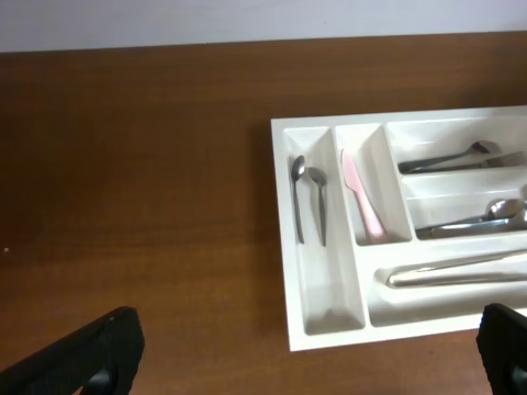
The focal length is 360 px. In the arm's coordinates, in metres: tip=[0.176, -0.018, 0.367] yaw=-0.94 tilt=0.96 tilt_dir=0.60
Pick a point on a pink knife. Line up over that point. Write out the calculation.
Pink knife: at (373, 226)
Going straight down, the gripper lands at: (293, 377)
Error right in the picture ≈ 0.108 m
Error up in the picture ≈ 0.197 m
Picture right, in the arm's axes = (cos(yaw), sin(yaw)) = (cos(-0.94), sin(-0.94)) = (0.590, -0.808)
Picture up, in the arm's axes = (-sin(yaw), cos(yaw)) = (0.808, 0.590)
Move = error right × picture right + error up × picture up = 0.108 × (0.590, -0.808) + 0.197 × (0.808, 0.590) = (0.223, 0.029) m
Goal = tip + move = (0.176, -0.018) + (0.223, 0.029) = (0.399, 0.011) m
Distance to move = √(0.223² + 0.029²) = 0.225 m
Lined up already (within 0.02 m)? 0.225 ≥ 0.02, so no
